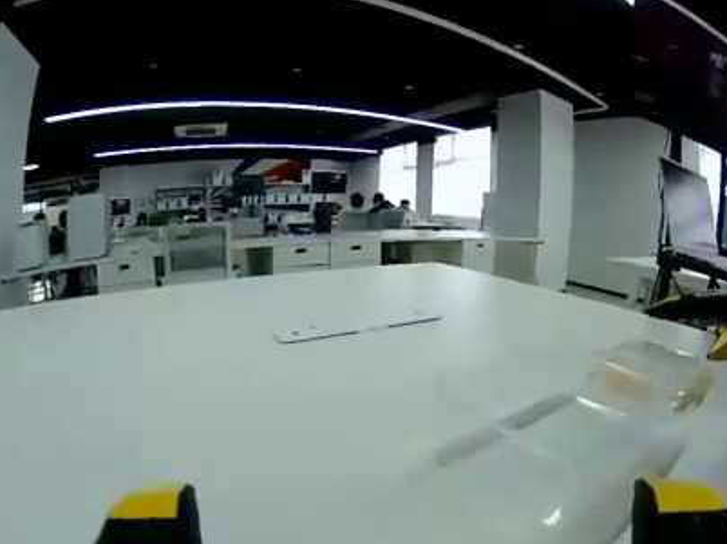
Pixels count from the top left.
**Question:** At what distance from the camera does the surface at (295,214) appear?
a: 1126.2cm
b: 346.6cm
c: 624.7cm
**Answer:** c

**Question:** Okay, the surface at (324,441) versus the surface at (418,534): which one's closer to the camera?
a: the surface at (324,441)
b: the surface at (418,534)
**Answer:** b

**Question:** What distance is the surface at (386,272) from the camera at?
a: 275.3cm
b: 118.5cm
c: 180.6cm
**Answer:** b

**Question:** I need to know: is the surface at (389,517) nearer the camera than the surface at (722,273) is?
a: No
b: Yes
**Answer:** b

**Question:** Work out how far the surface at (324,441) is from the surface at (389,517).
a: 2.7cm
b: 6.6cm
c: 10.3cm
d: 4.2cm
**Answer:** c

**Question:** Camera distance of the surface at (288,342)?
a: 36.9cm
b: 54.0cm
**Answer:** b

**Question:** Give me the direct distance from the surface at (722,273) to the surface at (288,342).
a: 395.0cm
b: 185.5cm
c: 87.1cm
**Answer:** c

